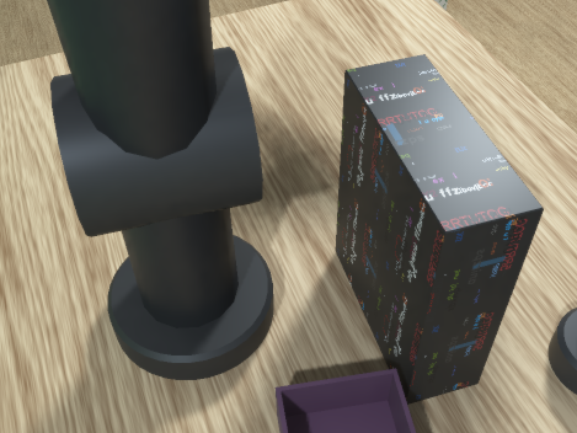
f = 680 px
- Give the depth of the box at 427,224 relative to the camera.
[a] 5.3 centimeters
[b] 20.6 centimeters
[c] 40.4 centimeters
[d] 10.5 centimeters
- [c] 40.4 centimeters
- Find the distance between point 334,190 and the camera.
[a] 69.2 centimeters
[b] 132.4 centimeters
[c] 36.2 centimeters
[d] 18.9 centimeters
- [a] 69.2 centimeters
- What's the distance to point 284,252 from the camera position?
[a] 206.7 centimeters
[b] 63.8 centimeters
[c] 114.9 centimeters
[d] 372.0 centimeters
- [b] 63.8 centimeters
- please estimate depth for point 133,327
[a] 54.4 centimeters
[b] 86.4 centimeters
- [a] 54.4 centimeters
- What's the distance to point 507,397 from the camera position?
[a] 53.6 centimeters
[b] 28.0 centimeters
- [a] 53.6 centimeters
